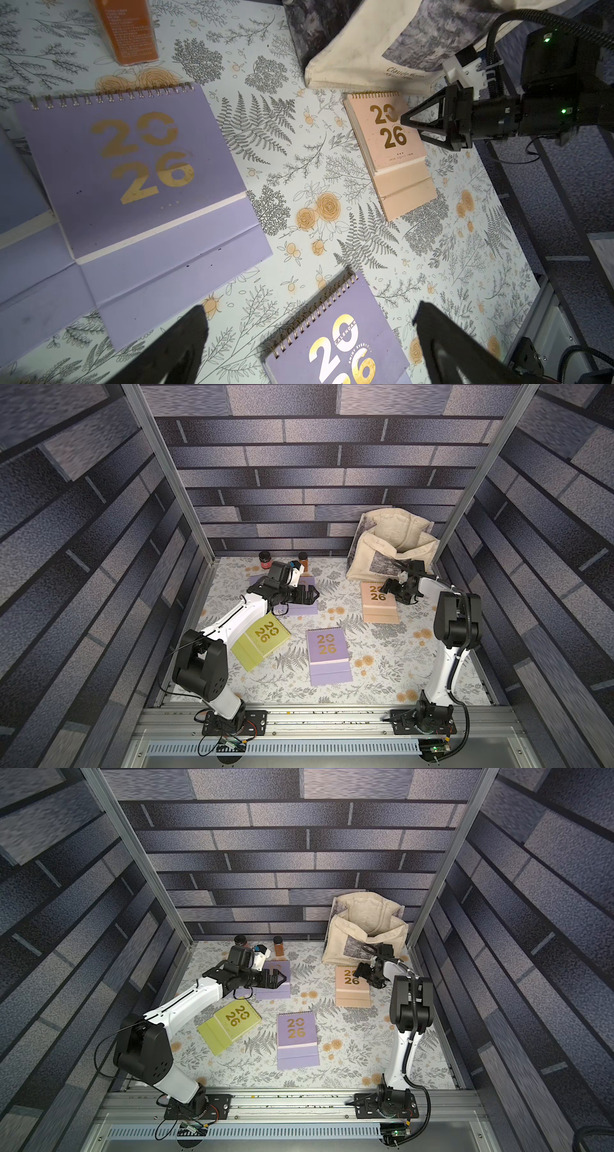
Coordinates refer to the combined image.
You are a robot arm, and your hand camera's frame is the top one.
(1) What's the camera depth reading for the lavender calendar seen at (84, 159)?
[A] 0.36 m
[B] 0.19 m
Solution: [B] 0.19 m
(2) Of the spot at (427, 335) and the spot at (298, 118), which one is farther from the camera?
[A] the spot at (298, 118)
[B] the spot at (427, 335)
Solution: [A] the spot at (298, 118)
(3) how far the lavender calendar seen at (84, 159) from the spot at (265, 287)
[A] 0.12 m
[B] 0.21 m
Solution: [B] 0.21 m
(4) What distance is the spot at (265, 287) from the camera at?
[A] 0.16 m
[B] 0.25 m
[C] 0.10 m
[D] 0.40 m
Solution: [B] 0.25 m
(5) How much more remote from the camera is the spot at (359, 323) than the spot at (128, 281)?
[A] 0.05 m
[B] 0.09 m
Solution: [B] 0.09 m
